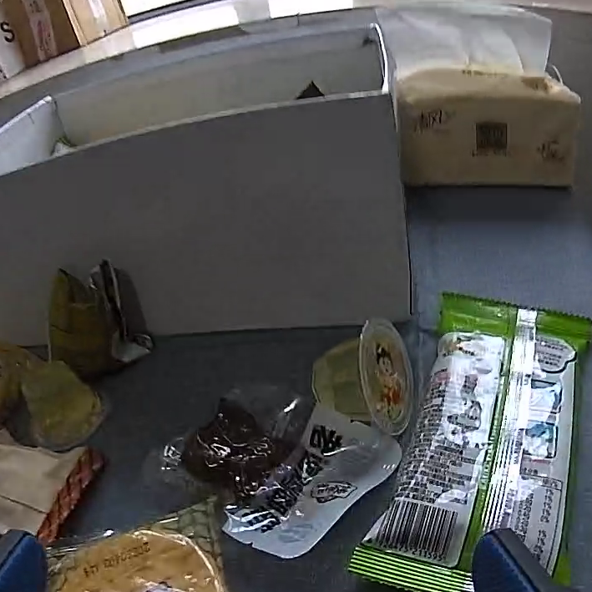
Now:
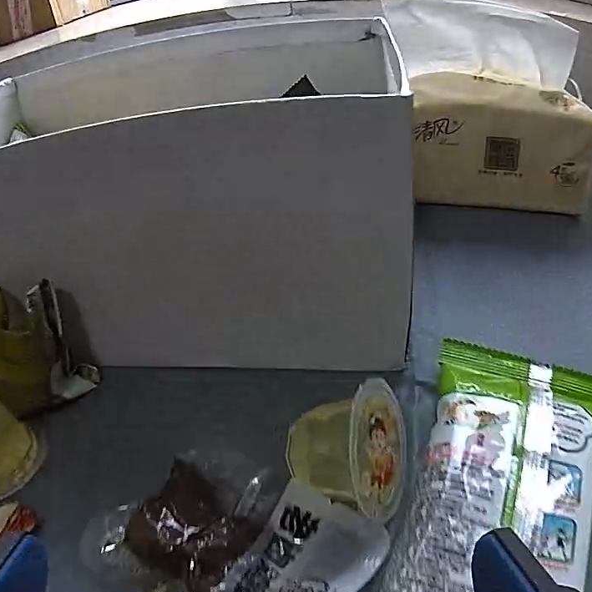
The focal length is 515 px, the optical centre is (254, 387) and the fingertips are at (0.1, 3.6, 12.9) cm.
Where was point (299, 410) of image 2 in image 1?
[321, 351]
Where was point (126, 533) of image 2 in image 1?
[182, 456]
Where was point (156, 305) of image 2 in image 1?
[198, 278]
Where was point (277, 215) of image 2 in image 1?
[292, 197]
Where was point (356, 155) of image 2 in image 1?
[350, 145]
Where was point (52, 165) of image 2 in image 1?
[107, 167]
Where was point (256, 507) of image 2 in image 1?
[289, 429]
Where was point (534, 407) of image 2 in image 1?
[519, 340]
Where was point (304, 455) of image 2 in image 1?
[327, 385]
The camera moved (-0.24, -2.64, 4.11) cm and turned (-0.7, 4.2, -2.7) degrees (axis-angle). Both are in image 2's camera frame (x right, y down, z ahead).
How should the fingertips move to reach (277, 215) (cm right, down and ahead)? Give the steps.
Same point in image 1: (292, 197)
Lens distortion: too large to triangulate
Depth by eye: about 17.0 cm
Right of the camera: about 0.8 cm
Down from the camera: about -6.0 cm
From the fingertips = (right, down, depth) - fingertips = (0.8, -6.0, 17.0) - (0.1, 3.6, 12.9) = (0.7, -9.6, 4.1) cm
Is that point where the fingertips would close? no
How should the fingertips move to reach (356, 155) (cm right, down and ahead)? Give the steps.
Same point in image 1: (350, 145)
Lens distortion: too large to triangulate
Depth by eye: about 14.8 cm
Right of the camera: about 3.2 cm
Down from the camera: about -7.3 cm
From the fingertips = (right, down, depth) - fingertips = (3.2, -7.3, 14.8) - (0.1, 3.6, 12.9) = (3.1, -10.9, 1.9) cm
Is that point where the fingertips would close? no
